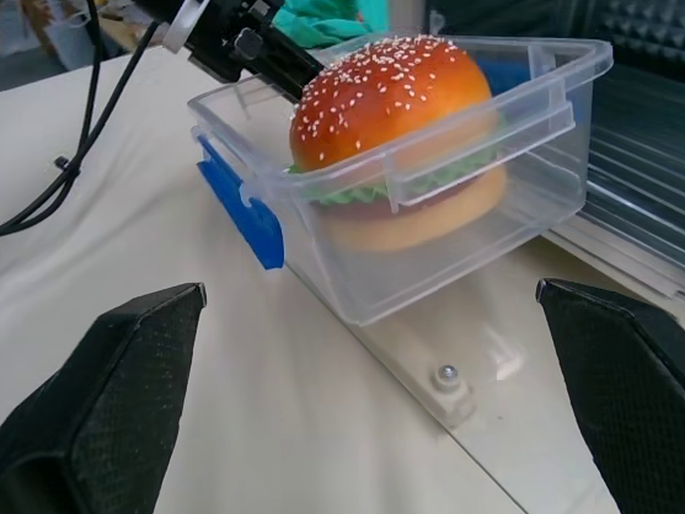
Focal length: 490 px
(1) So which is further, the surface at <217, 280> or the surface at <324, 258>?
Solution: surface at <217, 280>
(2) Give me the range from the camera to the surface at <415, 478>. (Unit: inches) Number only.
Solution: 8.3
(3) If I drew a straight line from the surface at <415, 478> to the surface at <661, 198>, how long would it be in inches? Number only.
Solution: 8.1
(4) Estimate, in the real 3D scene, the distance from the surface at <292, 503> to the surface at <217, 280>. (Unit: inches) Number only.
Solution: 6.1
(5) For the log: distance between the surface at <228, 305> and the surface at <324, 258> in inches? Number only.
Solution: 5.4
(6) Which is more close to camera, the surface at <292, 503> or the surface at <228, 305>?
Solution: surface at <292, 503>
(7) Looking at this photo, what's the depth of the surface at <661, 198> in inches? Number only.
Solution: 10.6
